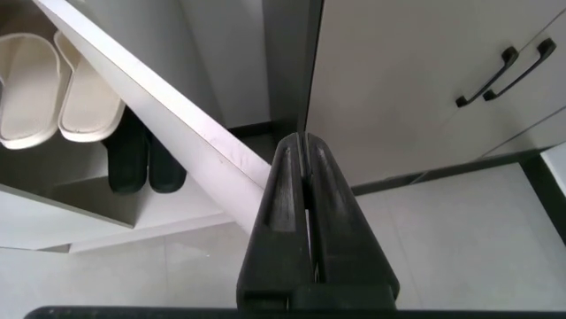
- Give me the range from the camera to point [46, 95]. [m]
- 0.390 meters
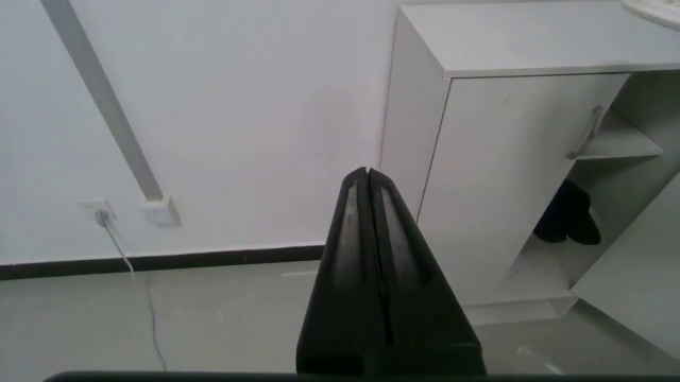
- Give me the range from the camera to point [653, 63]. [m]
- 0.414 meters
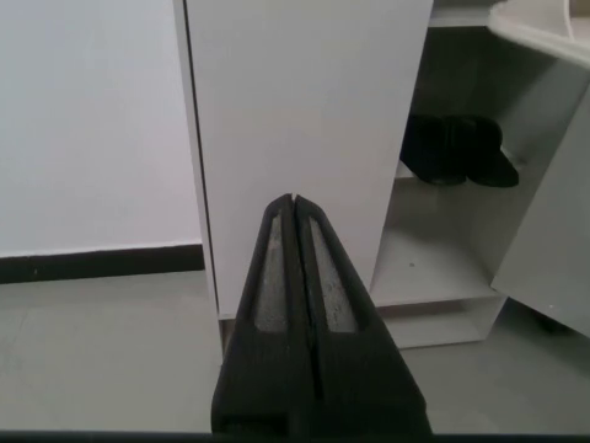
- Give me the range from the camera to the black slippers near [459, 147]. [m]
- 0.651 meters
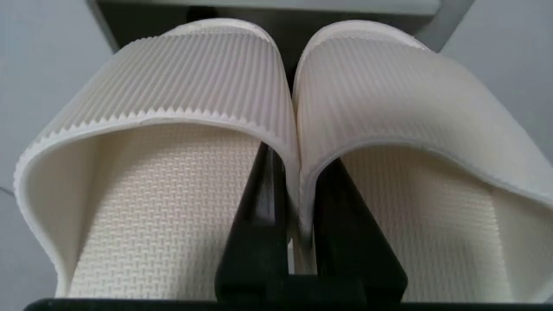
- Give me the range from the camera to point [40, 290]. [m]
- 0.663 meters
